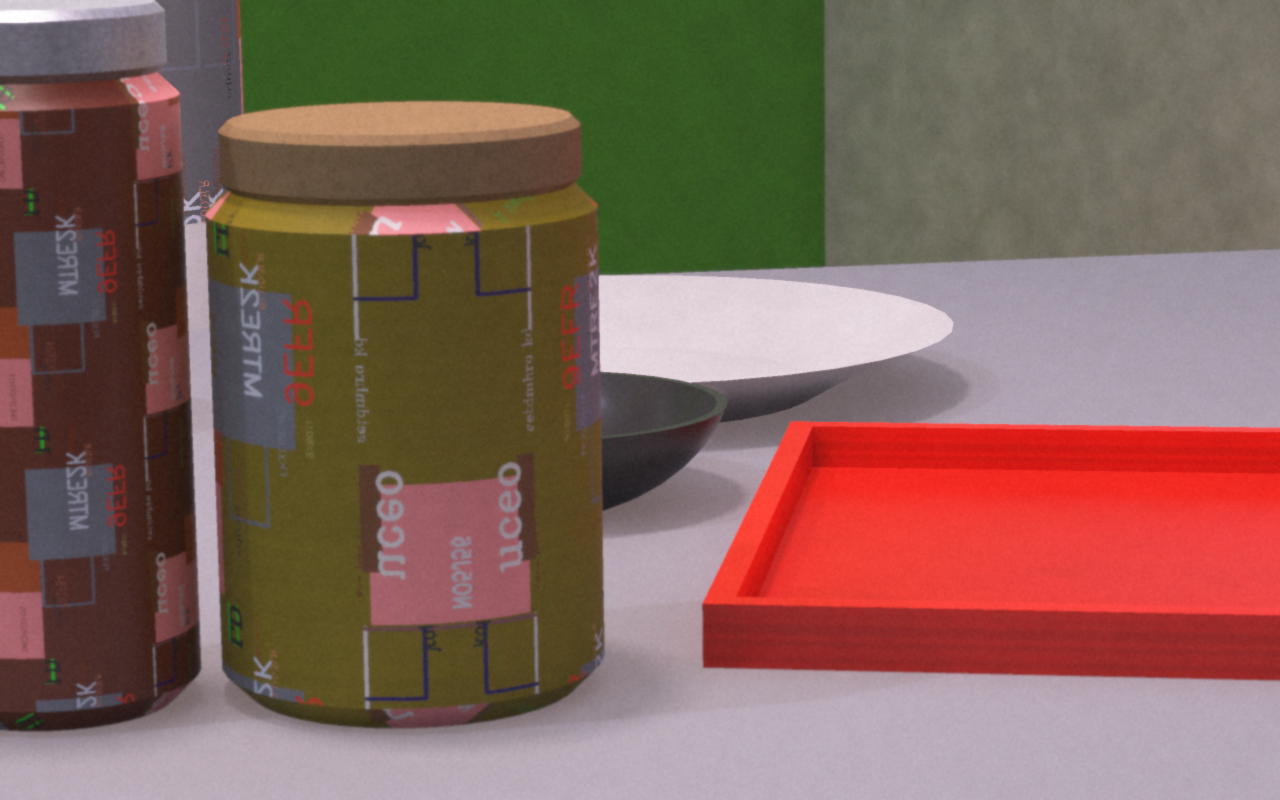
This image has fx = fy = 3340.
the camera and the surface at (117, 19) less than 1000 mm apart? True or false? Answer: True.
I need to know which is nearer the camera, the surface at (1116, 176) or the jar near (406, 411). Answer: Between the surface at (1116, 176) and the jar near (406, 411), the one more in the foreground is the jar near (406, 411).
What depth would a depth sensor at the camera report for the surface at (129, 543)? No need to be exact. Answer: Measured from the camera, the surface at (129, 543) is 710 mm away.
